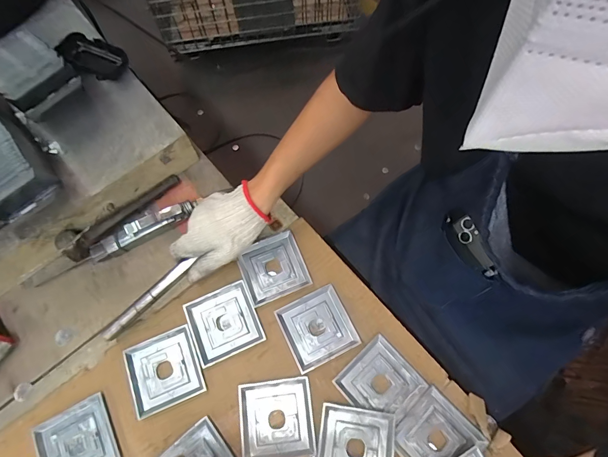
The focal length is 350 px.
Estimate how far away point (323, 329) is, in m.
0.475
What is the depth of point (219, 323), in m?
0.476
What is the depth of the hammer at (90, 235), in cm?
52.0
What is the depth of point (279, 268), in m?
0.496
